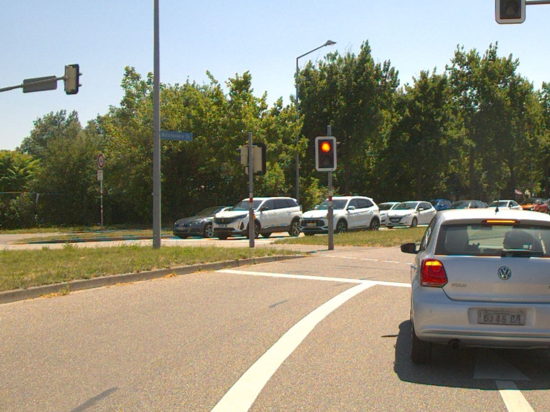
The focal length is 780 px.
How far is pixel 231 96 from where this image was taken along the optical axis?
1666 inches

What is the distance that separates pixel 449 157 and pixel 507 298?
2257 inches

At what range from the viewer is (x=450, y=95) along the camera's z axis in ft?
188

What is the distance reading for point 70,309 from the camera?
1105 cm

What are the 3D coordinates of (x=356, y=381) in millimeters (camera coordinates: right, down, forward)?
(703, 1454, 6705)

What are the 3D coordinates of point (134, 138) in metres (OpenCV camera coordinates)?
(-7.43, -3.40, 41.58)

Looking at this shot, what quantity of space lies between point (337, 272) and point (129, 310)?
673 centimetres

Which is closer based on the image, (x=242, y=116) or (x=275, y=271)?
(x=275, y=271)

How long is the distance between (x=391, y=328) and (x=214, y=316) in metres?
2.39

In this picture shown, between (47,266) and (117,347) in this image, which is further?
(47,266)

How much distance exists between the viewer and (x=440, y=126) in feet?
185

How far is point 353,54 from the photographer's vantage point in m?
47.3

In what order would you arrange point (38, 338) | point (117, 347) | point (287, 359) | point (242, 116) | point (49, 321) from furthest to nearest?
point (242, 116) → point (49, 321) → point (38, 338) → point (117, 347) → point (287, 359)

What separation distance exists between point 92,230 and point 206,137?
7.38m

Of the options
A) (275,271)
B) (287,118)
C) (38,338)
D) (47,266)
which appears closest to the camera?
(38,338)

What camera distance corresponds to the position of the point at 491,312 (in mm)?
6799

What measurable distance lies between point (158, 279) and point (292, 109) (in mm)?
28456

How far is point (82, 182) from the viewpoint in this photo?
138ft

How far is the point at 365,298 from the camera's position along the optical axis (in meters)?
12.5

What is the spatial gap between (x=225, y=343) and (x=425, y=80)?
1972 inches

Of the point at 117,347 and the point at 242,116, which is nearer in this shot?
the point at 117,347

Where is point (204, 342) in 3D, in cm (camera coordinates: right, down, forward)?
(-77, 142, 861)

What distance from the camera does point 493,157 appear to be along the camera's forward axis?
68.9 m
